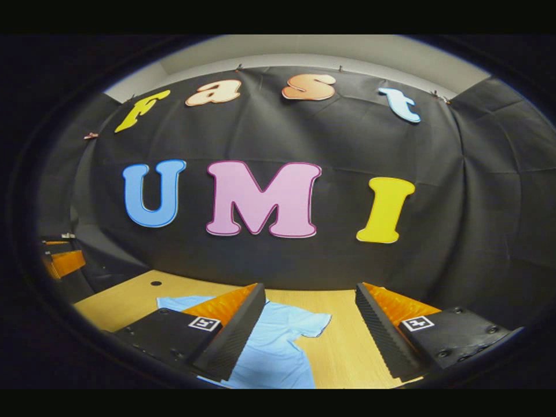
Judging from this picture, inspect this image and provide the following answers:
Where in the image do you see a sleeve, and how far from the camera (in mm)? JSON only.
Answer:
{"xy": [300, 321], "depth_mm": 451}

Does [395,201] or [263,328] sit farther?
[395,201]

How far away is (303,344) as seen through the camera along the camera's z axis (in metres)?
0.329

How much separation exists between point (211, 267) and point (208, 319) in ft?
2.180

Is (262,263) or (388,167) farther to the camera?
(262,263)

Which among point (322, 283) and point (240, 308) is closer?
point (240, 308)

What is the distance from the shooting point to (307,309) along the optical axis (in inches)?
21.19

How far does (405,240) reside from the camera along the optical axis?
555 millimetres

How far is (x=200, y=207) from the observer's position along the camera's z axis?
23.20 inches

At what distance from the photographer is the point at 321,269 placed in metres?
0.615

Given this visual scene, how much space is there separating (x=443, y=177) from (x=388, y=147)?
0.967 ft

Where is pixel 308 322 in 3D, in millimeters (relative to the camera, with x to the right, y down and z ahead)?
(79, 417, 442)

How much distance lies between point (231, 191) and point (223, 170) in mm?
87

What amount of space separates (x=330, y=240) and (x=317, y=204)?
15.0 cm

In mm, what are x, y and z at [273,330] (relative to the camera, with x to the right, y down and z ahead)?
(-38, 414, 405)

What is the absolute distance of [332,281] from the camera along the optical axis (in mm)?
628

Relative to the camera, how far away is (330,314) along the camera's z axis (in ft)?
1.606

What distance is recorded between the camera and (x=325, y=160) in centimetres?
52.1
